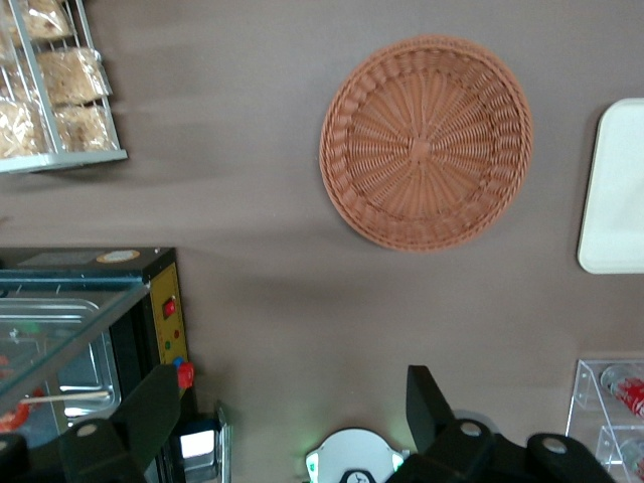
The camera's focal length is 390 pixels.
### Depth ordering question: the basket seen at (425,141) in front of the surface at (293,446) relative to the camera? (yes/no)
Yes

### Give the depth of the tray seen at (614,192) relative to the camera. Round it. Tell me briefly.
60 cm, roughly.

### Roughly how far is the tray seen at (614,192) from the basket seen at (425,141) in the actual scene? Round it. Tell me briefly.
About 31 cm apart.

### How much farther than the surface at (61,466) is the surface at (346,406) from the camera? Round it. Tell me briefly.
Looks like 63 cm.

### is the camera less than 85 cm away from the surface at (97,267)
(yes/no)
Yes

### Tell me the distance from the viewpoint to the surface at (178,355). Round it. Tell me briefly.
It's roughly 66 cm from the lens.

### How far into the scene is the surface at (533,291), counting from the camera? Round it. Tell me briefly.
I'd say 65 cm.

